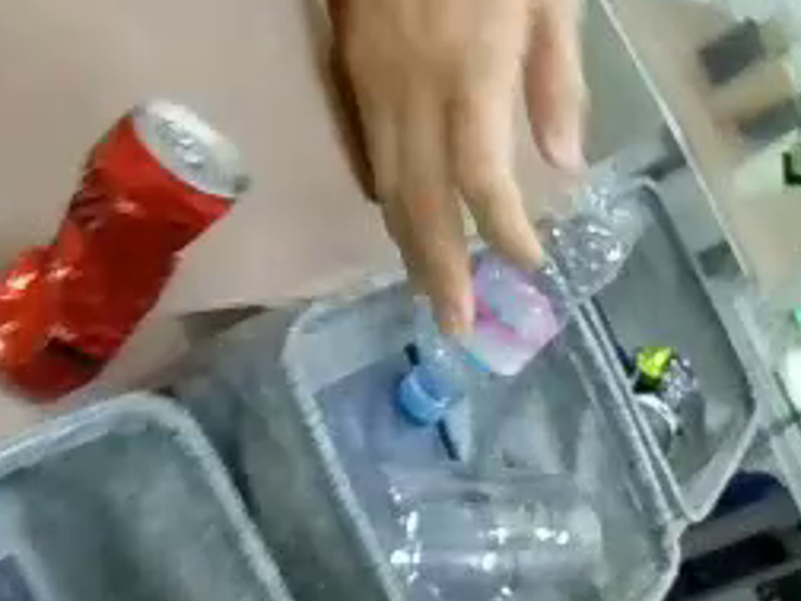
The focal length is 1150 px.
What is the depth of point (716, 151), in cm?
186.2
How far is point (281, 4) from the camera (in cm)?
75.3
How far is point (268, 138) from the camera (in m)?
0.672
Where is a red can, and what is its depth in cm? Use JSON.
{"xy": [166, 173], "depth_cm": 38.9}
